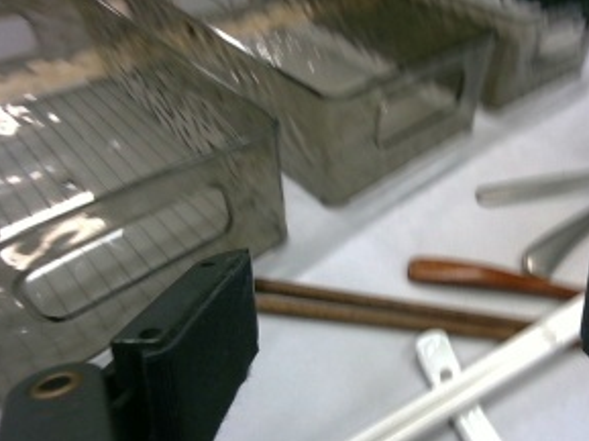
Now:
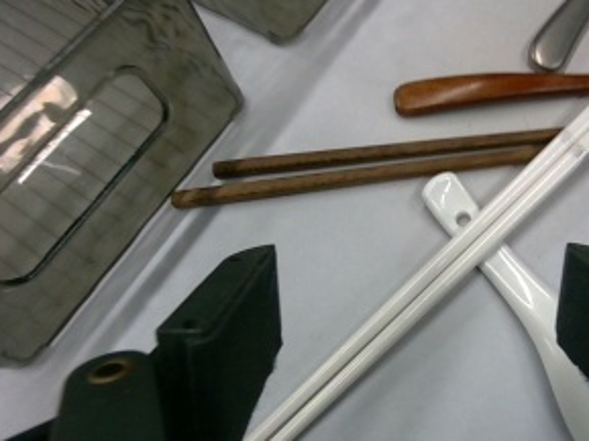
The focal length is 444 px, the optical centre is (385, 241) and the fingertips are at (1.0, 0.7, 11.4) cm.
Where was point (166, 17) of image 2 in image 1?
[255, 164]
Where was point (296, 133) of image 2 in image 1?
[321, 274]
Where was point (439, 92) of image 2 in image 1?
[445, 270]
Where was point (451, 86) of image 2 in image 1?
[455, 268]
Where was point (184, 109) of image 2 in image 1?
[239, 230]
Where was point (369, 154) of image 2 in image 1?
[378, 303]
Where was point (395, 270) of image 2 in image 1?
[376, 406]
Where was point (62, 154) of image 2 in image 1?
[125, 239]
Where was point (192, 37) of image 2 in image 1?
[268, 182]
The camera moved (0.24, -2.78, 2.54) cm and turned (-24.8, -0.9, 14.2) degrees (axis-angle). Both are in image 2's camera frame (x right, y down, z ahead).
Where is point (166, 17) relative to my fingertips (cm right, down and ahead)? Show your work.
In image 1: (255, 164)
Lens distortion: small
Without the rotation = (255, 164) rotated by (24.8, 0.9, -14.2) degrees = (197, -19)
Shift in y = -19 − 17 = -36 px
Pixels from centre = -19 − 241 = -260 px
Depth = (focal length × move down − pixels from centre × move ahead) ÷ shift = (444 × (-2.78) − (-260) × 2.54) ÷ (-36) = (-1234.32 − (-660.4)) ÷ (-36) = -573.92 ÷ (-36) = 15.9 cm
Right of the camera ≈ -8.0 cm
Down from the camera ≈ -8.2 cm
From the fingertips = (right, down, depth) − fingertips = (-8.0, -8.2, 15.9) − (1.0, 0.7, 11.4) = (-9.0, -8.9, 4.5) cm
Between the fingers? no
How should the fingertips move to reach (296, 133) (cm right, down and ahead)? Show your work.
In image 1: (321, 274)
Lens distortion: small
Without the rotation = (321, 274) rotated by (24.8, 0.9, -14.2) degrees = (310, 92)
Shift in y = 92 − 133 = -41 px
Pixels from centre = 92 − 241 = -149 px
Depth = (focal length × move down − pixels from centre × move ahead) ÷ shift = (444 × (-2.78) − (-149) × 2.54) ÷ (-41) = (-1234.32 − (-378.46)) ÷ (-41) = -855.86 ÷ (-41) = 20.9 cm
Right of the camera = (x − centre x) × depth ÷ focal length = (296 − 385) × 20.9 ÷ 444 = -4.2 cm
Down from the camera = (y − centre y) × depth ÷ focal length = (133 − 241) × 20.9 ÷ 444 = -5.1 cm
From the fingertips = (right, down, depth) − fingertips = (-4.2, -5.1, 20.9) − (1.0, 0.7, 11.4) = (-5.2, -5.8, 9.5) cm
Between the fingers? no
